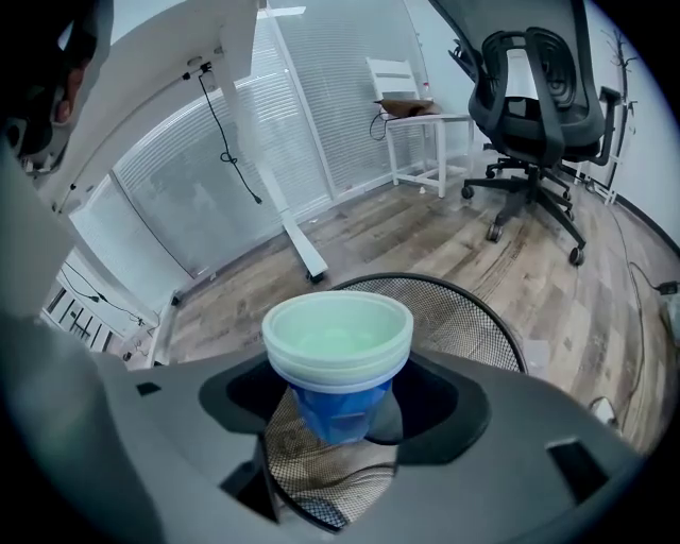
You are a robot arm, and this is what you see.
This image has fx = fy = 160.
farther target (the point at [483, 204], the small white table @ [420, 132])	the small white table @ [420, 132]
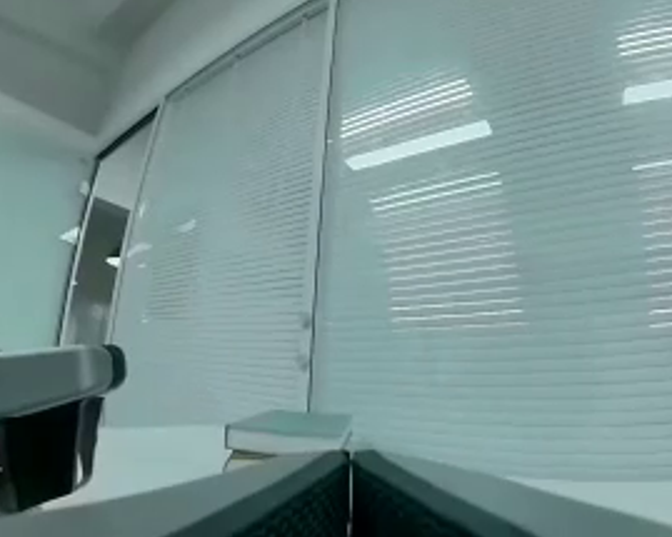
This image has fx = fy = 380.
farther target (the point at [103, 83], the point at [26, 56])	the point at [103, 83]
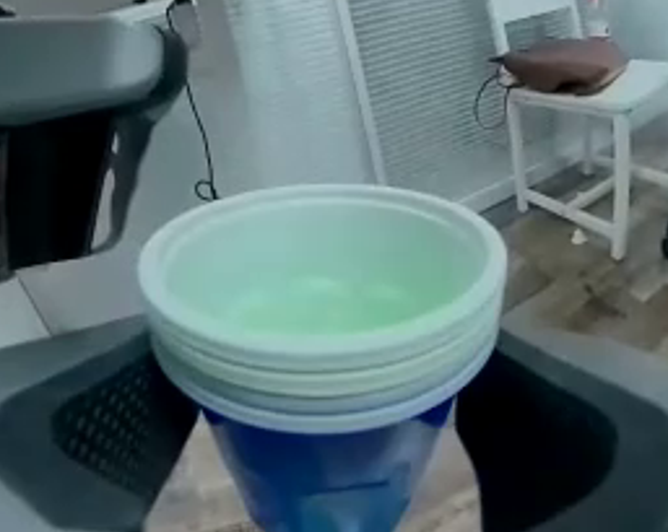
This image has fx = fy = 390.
farther target (the point at [367, 276], the point at [302, 154])	the point at [302, 154]
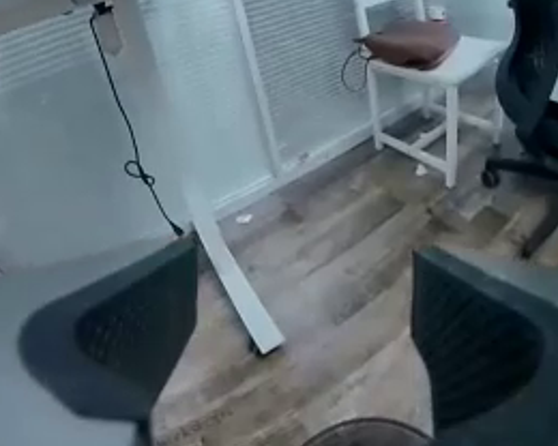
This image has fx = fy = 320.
farther target (the white chair @ [473, 58], the point at [544, 99])	the white chair @ [473, 58]
